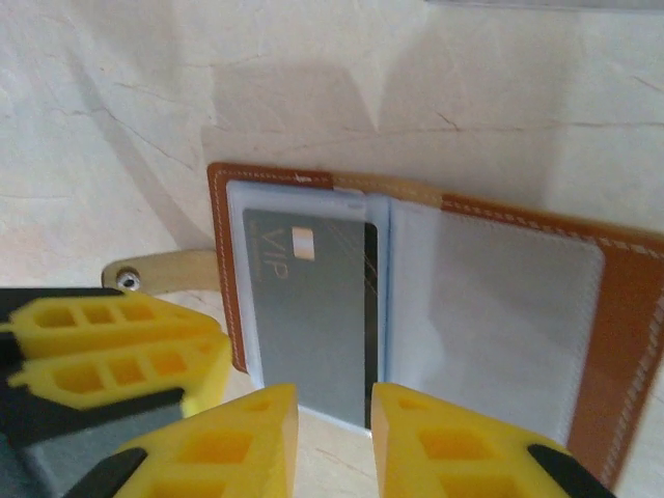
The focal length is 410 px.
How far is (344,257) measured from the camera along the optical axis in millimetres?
136

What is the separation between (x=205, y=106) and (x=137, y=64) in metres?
0.04

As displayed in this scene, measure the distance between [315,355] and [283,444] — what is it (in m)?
0.09

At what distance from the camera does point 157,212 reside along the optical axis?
201 mm

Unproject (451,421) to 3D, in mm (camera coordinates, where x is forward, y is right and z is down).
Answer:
(71, 22, 30)

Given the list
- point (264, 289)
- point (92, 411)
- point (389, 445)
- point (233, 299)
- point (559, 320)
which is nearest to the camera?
point (389, 445)

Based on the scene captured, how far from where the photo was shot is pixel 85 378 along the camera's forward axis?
0.349ft

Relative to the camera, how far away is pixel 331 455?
7.87 inches

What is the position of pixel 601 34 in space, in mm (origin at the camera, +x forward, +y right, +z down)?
(97, 66, -52)

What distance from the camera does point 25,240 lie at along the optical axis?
0.28 meters

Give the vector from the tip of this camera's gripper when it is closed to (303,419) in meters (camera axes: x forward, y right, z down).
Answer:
(0.108, -0.013, 0.048)

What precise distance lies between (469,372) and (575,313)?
3.8 centimetres

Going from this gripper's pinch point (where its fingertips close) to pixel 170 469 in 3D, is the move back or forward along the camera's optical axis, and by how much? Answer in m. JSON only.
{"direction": "back", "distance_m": 0.034}

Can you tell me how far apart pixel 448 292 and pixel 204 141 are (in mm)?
115

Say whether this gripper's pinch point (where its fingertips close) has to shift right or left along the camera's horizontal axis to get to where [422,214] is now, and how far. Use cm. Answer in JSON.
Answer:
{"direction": "right", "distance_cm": 2.8}

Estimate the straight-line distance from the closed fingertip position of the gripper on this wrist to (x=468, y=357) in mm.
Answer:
61

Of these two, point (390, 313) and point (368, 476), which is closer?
point (390, 313)

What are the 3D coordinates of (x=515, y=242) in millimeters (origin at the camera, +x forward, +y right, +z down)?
(118, 55, -2)

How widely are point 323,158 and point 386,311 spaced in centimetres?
5.8

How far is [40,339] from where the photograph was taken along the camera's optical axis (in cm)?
11.0

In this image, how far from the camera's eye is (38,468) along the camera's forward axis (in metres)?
0.09

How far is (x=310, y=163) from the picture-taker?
0.15 meters

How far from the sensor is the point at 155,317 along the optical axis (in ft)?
0.45

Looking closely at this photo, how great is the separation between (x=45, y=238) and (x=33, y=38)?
0.404 ft

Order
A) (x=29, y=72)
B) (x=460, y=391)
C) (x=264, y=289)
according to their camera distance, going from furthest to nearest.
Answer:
(x=29, y=72) > (x=264, y=289) > (x=460, y=391)

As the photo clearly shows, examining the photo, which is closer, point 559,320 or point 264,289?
point 559,320
